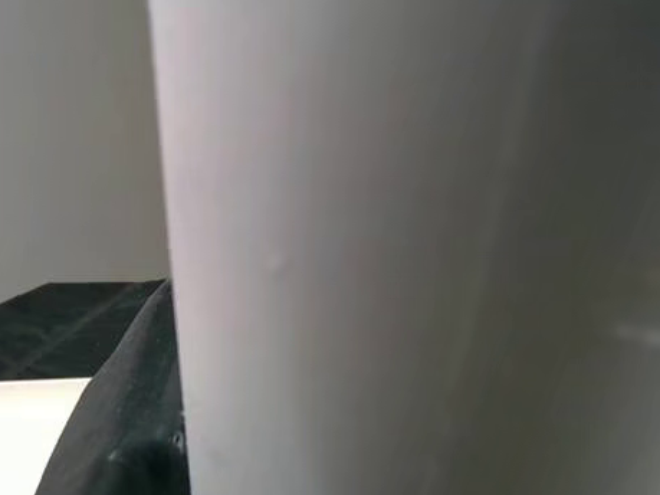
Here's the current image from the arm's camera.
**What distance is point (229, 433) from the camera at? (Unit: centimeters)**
The depth is 6.2cm.

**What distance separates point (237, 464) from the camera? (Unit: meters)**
0.063m.

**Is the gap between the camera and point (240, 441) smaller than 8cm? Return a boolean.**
true

